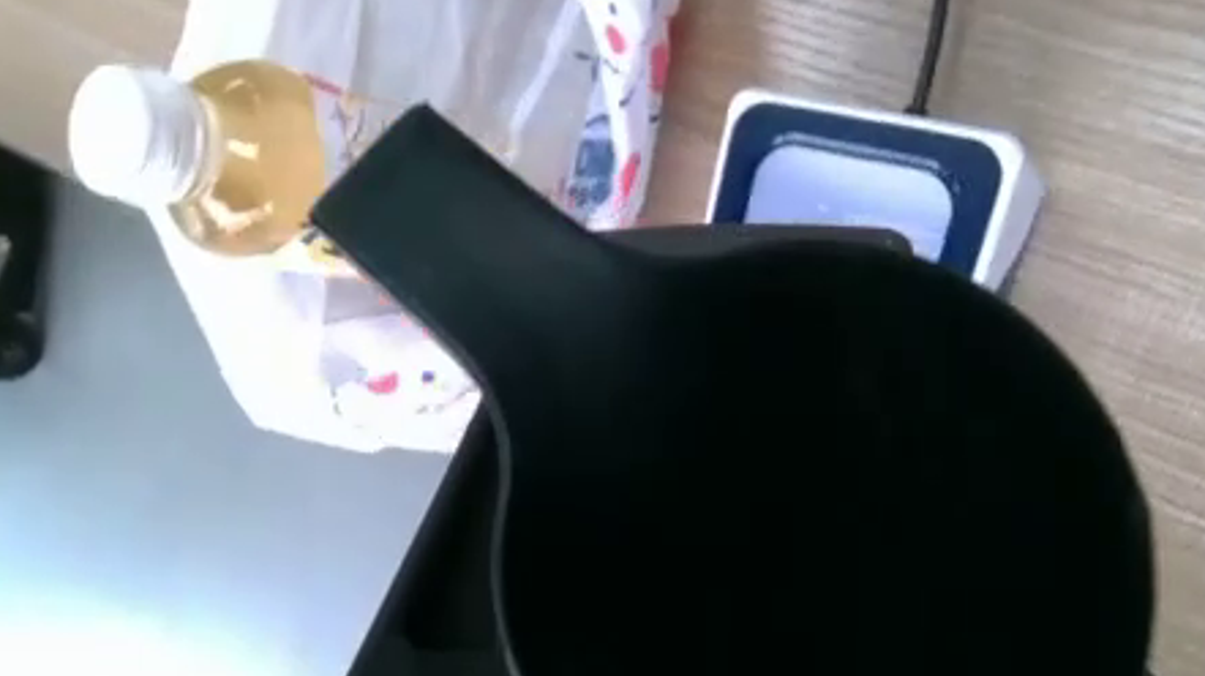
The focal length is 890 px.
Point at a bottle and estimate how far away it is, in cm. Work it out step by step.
Pixel: (203, 148)
Edges: (201, 74), (201, 243)
Size in the image = 243 - 74 = 169 px
True size ~ 5.6 cm
Distance from the camera = focal length * true size / size in the image = 890 * 5.6 / 169 = 29.5 cm
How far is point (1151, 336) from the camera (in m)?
0.301
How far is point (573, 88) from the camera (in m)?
0.400
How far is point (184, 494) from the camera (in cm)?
160.2
